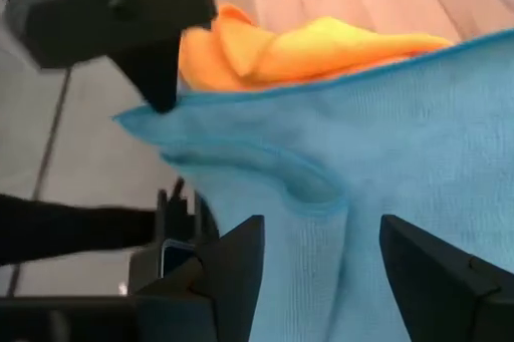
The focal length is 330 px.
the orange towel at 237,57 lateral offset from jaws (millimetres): 52 left
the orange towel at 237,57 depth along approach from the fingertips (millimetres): 143
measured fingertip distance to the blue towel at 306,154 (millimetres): 88
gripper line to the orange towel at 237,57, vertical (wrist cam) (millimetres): 51 up
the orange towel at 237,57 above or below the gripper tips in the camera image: above
